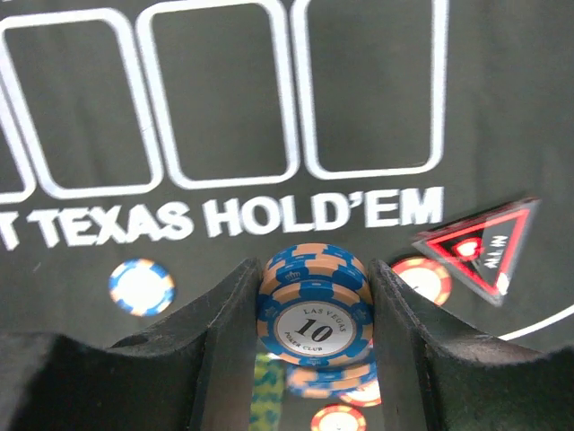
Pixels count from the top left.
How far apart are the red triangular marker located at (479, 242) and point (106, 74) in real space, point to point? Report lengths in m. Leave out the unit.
0.225
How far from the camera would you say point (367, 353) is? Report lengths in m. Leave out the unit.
0.145
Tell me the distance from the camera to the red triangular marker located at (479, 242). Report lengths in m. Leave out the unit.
0.216
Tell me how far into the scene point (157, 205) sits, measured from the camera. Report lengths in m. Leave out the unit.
0.237
